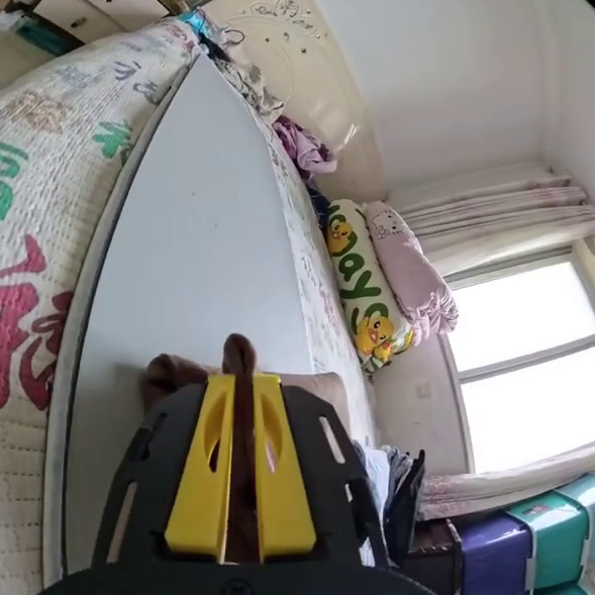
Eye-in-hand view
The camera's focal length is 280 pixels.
Between the spot at pixel <365, 379> and the spot at pixel <460, 237>, the more distant from the lens is the spot at pixel <460, 237>.
The distance between the lens and the spot at pixel <164, 280> is 0.8 ft.
The camera's distance to the spot at pixel <311, 184> is greater than its distance to the spot at pixel <302, 141> by 0.9 ft.
Along the camera's viewing axis, the spot at pixel <196, 127> is 1.6 ft out.
As the crow flies, the spot at pixel <311, 184> to the spot at pixel <50, 275> is 6.7 ft.
The spot at pixel <50, 275> sits 0.5 ft from the camera.
